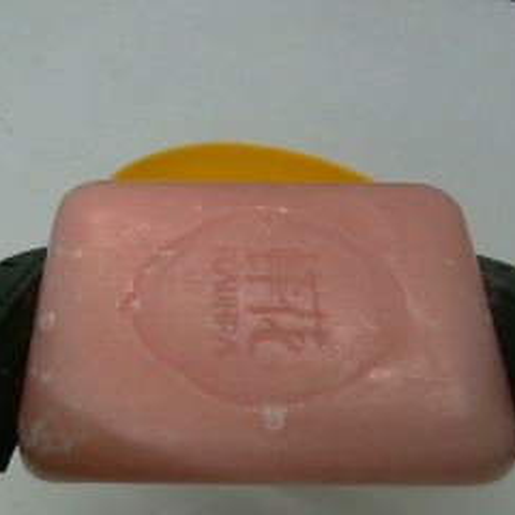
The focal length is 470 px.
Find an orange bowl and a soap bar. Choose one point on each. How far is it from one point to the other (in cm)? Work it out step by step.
Orange bowl: pixel (239, 164), depth ~ 16.9 cm
Soap bar: pixel (271, 331), depth ~ 7.1 cm
Difference in the image plane ~ 4.6 cm
Depth difference = 16.9 - 7.1 = 9.8 cm
Straight-line distance = sqrt(difference in the image plane**2 + depth difference**2) = sqrt(4.6**2 + 9.8**2) = 10.8 cm
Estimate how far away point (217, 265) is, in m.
0.077
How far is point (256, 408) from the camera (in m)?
0.066
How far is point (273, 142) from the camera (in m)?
0.240
